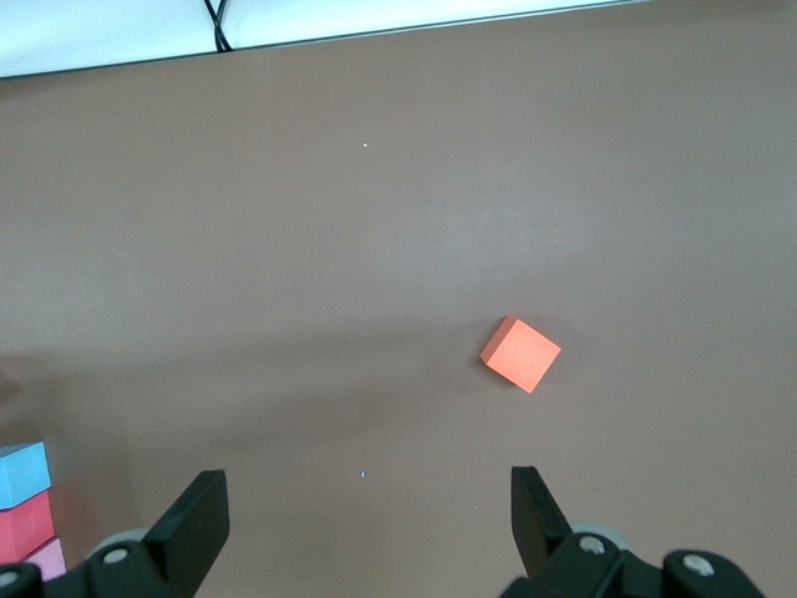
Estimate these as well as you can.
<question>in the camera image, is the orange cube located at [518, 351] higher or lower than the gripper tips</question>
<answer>higher</answer>
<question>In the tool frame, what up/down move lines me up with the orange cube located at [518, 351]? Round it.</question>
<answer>4 centimetres down</answer>
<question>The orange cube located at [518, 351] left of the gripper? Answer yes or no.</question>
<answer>no</answer>
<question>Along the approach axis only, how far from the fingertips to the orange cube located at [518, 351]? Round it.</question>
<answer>about 36 centimetres</answer>
